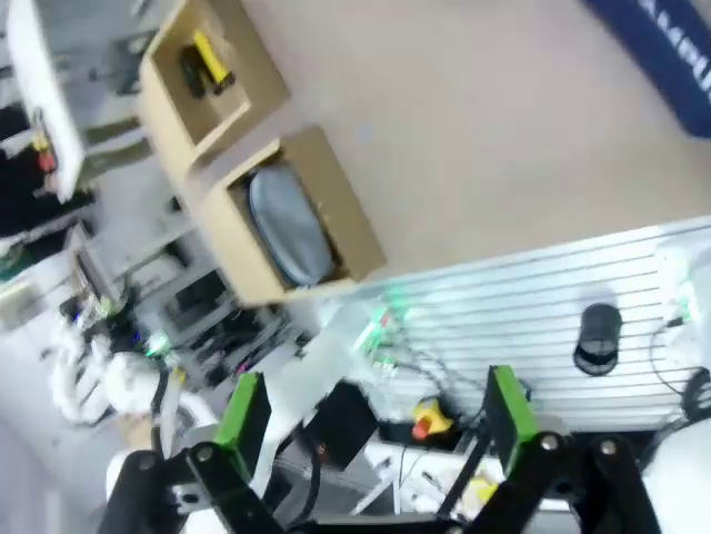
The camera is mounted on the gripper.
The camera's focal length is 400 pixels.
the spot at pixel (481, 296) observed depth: 741 mm
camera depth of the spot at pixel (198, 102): 667 mm
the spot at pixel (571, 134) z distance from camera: 386 mm
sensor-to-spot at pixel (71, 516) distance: 4034 mm
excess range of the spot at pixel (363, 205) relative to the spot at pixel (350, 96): 87 mm
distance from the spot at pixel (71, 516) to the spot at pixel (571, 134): 6852 mm
